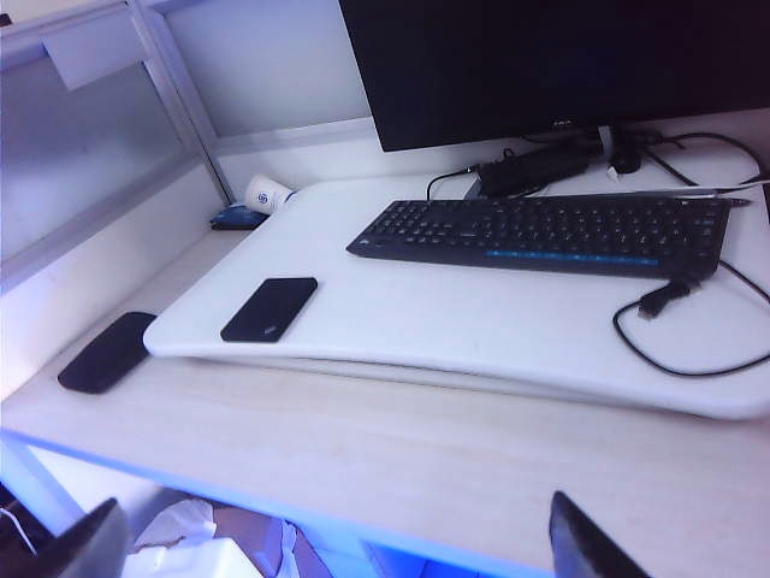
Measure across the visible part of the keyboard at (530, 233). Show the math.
Actual span: about 43.2 cm
Edges: (365, 229), (722, 239)
Span in the image = sqrt((722 - 365)^2 + (239 - 229)^2) = 357 px
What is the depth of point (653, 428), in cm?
47.4
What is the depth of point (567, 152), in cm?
77.6
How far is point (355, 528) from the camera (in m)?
0.481
